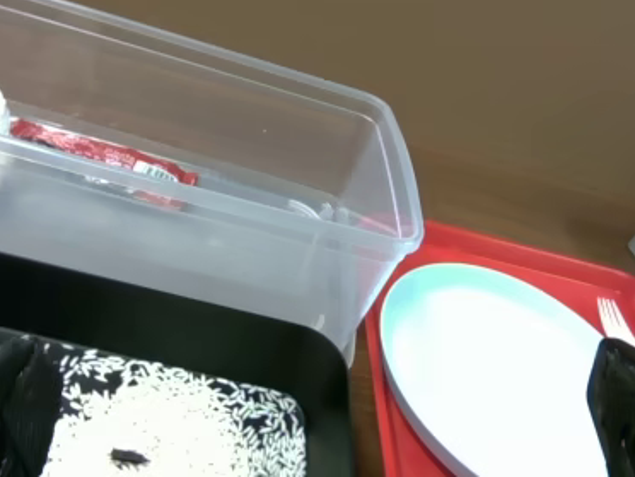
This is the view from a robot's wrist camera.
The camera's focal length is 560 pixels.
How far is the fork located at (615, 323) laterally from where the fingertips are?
22.8 cm to the right
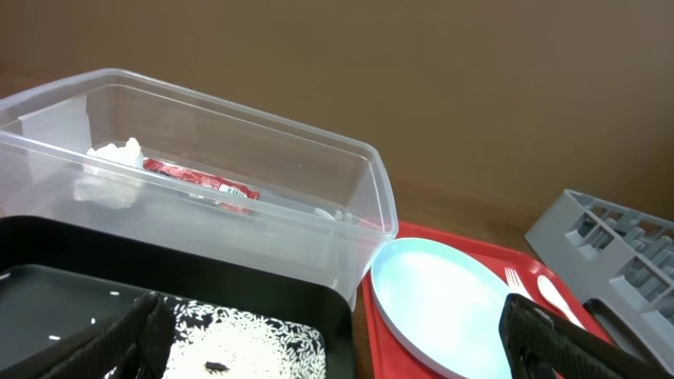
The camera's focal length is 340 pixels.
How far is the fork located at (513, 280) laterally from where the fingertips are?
22.6 cm to the right
